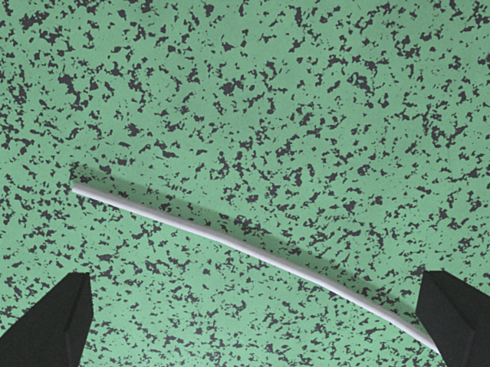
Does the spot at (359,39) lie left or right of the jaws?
right
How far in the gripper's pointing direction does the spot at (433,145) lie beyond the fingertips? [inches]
4.3 inches
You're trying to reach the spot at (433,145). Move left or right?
right
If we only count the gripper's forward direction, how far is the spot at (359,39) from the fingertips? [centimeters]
10.9 centimeters
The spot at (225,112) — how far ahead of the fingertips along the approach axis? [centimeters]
11.2 centimeters
